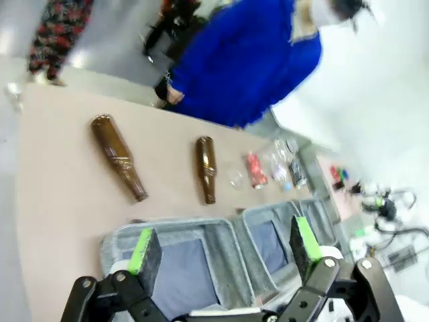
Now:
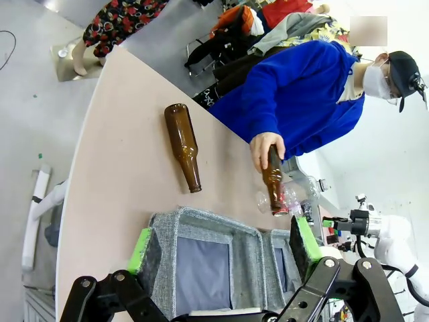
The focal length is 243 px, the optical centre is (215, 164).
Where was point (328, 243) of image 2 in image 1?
[335, 189]
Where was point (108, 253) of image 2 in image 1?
[68, 287]
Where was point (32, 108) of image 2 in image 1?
[4, 152]
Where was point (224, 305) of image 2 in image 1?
[212, 301]
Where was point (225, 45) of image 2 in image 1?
[175, 21]
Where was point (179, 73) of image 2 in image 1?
[139, 63]
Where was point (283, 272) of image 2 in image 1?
[278, 244]
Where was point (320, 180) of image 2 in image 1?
[287, 142]
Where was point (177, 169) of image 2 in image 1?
[120, 181]
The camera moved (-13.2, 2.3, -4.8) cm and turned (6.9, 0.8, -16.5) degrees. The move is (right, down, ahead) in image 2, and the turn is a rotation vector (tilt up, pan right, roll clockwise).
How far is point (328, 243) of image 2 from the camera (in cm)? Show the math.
In image 1: (335, 189)
Lens distortion: too large to triangulate
Depth by eye ≈ 188.9 cm
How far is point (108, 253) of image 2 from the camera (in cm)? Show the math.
In image 1: (68, 287)
Lens distortion: too large to triangulate
Depth by eye ≈ 33.3 cm
